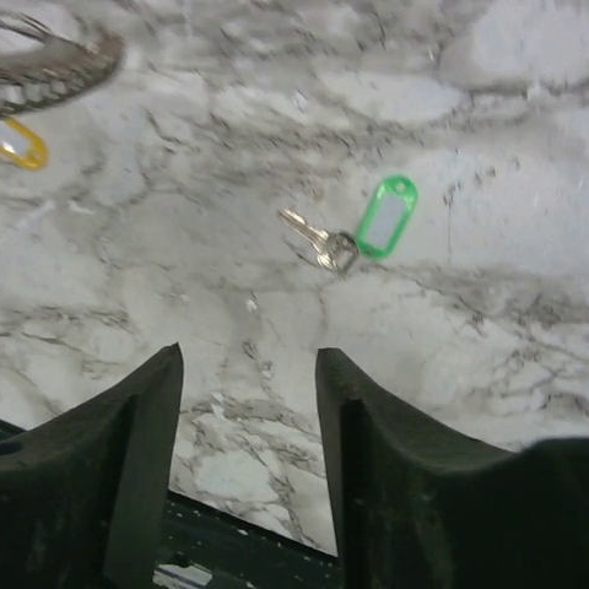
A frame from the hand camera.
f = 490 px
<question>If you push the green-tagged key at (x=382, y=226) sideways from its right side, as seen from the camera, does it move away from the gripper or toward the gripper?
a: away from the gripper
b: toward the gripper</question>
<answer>b</answer>
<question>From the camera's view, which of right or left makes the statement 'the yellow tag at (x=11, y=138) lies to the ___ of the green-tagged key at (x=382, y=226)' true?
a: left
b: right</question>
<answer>a</answer>
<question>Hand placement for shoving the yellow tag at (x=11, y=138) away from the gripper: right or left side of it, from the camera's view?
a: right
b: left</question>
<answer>a</answer>
